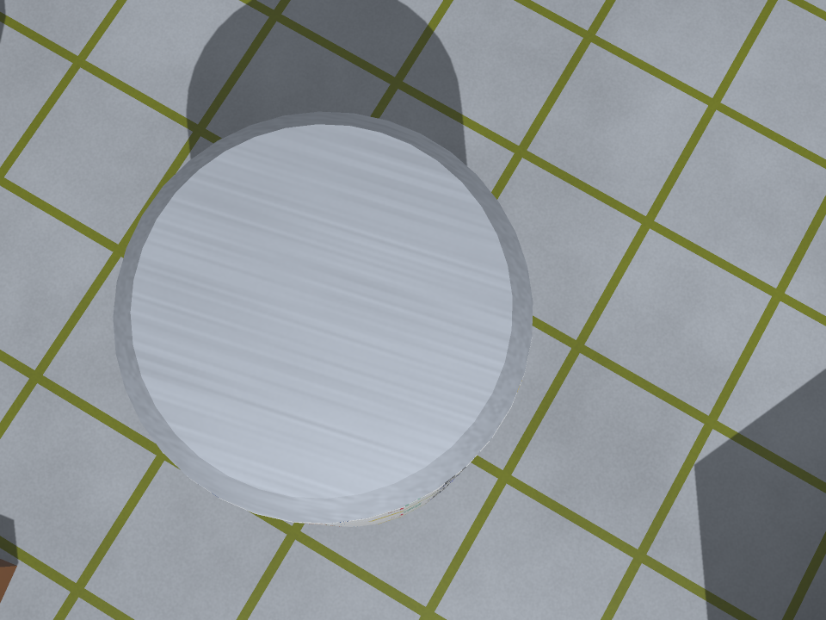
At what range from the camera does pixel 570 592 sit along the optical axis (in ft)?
0.938

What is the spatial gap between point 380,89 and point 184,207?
13.4cm

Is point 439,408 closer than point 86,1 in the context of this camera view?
Yes

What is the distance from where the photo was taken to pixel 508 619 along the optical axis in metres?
0.284

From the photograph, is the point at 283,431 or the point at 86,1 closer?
the point at 283,431

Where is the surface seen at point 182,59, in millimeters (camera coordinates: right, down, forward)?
(-66, -72, 315)

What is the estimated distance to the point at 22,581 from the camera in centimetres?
28.5

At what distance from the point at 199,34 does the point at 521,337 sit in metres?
0.172

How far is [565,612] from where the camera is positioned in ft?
0.935

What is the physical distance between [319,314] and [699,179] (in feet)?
0.524

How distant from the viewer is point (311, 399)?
185mm

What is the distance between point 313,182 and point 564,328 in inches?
4.95

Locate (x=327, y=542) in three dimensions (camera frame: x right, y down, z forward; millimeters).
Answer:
(-23, 61, 288)

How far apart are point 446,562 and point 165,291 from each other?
0.431ft

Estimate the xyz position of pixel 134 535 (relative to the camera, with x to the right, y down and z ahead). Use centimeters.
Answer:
(-7.3, 5.9, 28.8)

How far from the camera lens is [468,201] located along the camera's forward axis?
0.192 meters

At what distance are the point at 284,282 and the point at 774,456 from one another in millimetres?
165

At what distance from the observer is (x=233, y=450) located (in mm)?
183

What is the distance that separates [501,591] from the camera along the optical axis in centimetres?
28.6

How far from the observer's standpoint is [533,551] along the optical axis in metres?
0.288

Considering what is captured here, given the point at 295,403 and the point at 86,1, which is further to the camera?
the point at 86,1
